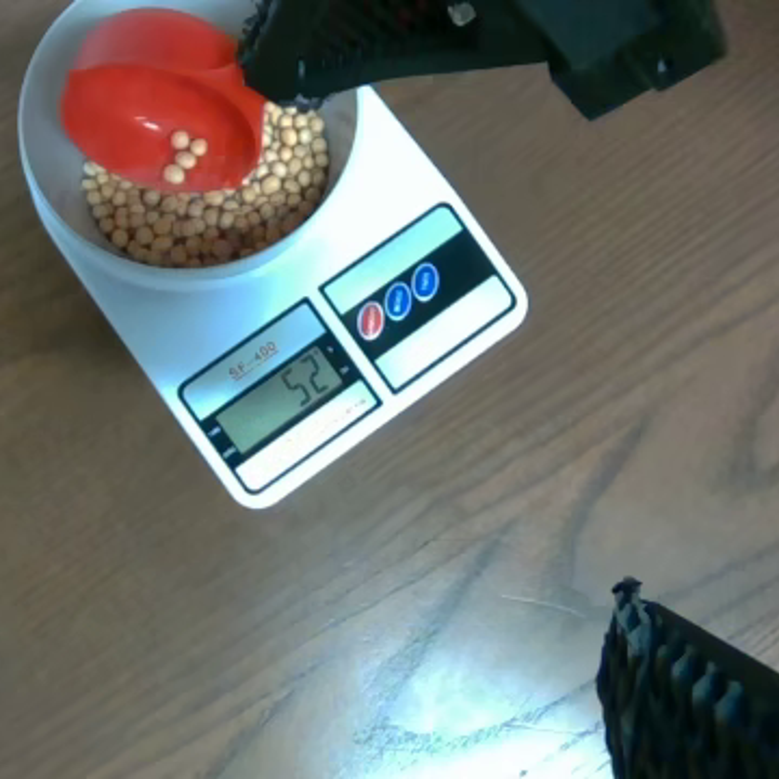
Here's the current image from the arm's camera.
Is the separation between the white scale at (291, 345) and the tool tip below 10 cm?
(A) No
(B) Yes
(A)
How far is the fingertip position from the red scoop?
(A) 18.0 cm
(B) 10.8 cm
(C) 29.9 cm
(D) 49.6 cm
(A)
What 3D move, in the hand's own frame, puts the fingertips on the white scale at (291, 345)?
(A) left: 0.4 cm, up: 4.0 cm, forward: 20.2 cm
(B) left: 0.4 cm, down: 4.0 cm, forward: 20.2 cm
(B)
